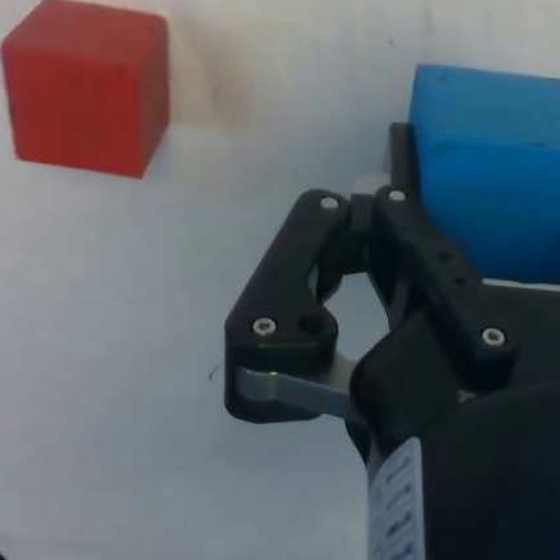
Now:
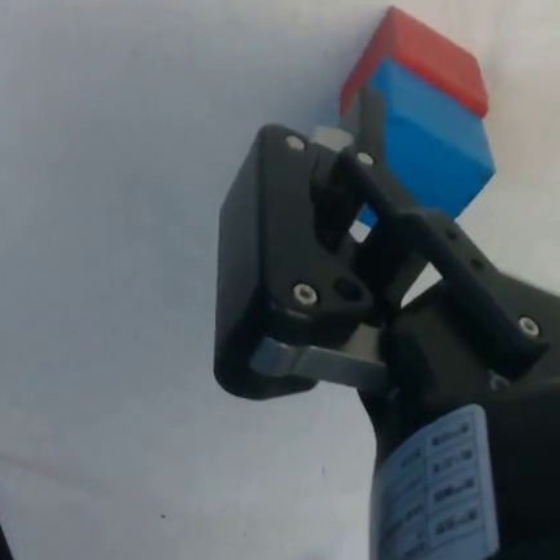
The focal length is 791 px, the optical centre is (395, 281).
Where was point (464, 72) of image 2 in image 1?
[117, 37]
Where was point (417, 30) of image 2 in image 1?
[66, 10]
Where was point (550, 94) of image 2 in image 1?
[272, 25]
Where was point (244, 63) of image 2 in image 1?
out of view
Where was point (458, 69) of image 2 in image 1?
[108, 36]
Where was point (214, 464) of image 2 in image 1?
[198, 513]
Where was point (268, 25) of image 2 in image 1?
out of view
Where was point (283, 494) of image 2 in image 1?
[283, 529]
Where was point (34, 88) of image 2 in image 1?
out of view
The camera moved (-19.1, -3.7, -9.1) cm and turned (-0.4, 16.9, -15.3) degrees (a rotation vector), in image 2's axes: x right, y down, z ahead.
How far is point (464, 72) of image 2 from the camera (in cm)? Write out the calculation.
In image 1: (117, 37)
Lens distortion: small
Without the rotation = (117, 37) rotated by (0.4, -16.9, 15.3) degrees = (-89, -116)
Shift in x = -89 - 464 = -553 px
Pixels from centre = -89 - 395 = -484 px
Depth = (focal length * move right - pixels from centre * move ahead) / shift = (791 * (-19.1) - (-484) * (-9.1)) / (-553) = (-15108.1 - 4404.4) / (-553) = -19512.5 / (-553) = 35.3 cm
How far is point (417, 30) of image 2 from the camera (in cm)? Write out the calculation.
In image 1: (66, 10)
Lens distortion: small
Without the rotation = (66, 10) rotated by (0.4, -16.9, 15.3) degrees = (-146, -170)
Shift in x = -146 - 417 = -563 px
Pixels from centre = -146 - 395 = -541 px
Depth = (focal length * move right - pixels from centre * move ahead) / shift = (791 * (-19.1) - (-541) * (-9.1)) / (-563) = (-15108.1 - 4923.1) / (-563) = -20031.2 / (-563) = 35.6 cm
